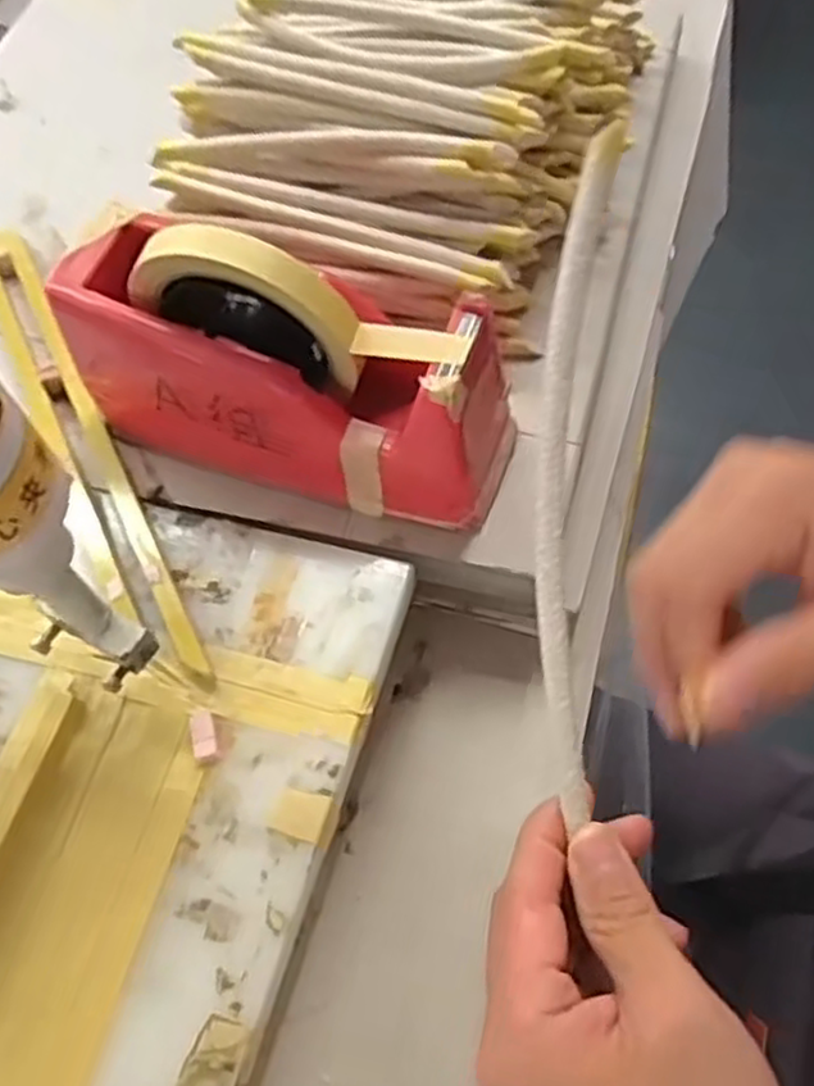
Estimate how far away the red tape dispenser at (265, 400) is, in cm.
39.3
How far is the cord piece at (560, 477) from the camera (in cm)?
26.2
